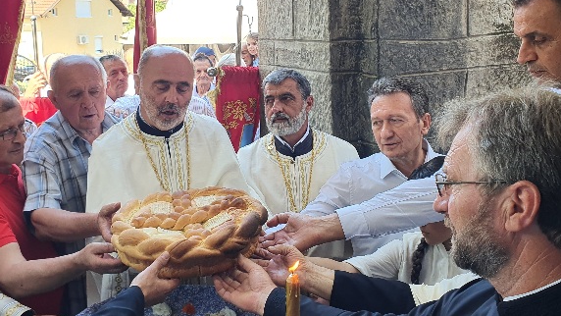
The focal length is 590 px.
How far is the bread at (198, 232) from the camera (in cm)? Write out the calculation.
Edge pixels: (110, 239), (266, 221)
Real span ~ 35.5 cm
Span in pixels = sqrt((266 - 110)**2 + (239 - 221)**2) = 157 px
Distance from the camera = focal length * real span / span in pixels = 590 * 35.5 / 157 = 133.4 cm
